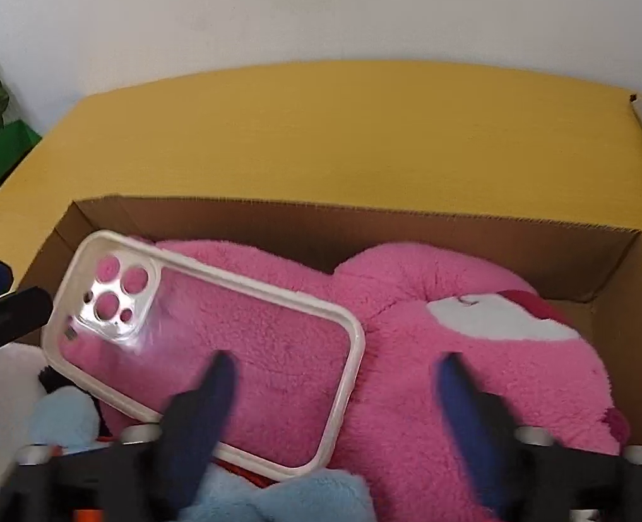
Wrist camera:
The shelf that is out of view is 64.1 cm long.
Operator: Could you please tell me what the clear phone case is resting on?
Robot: A pink plush toy
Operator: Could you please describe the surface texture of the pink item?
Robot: Soft and fuzzy
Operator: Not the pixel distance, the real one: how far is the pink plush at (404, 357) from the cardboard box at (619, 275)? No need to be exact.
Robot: Around 17 cm.
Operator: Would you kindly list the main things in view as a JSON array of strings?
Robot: ["clear phone case", "pink plush toy", "light blue plush item", "cardboard box", "yellow table", "black gripper fingers"]
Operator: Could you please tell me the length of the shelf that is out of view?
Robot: The shelf is 64.1 cm long.
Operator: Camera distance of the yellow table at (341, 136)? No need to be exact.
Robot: 42 cm, roughly.
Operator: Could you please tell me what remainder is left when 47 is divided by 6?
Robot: The remainder is 5, because 6 times 7 is 42 and 47 minus 42 is 5.
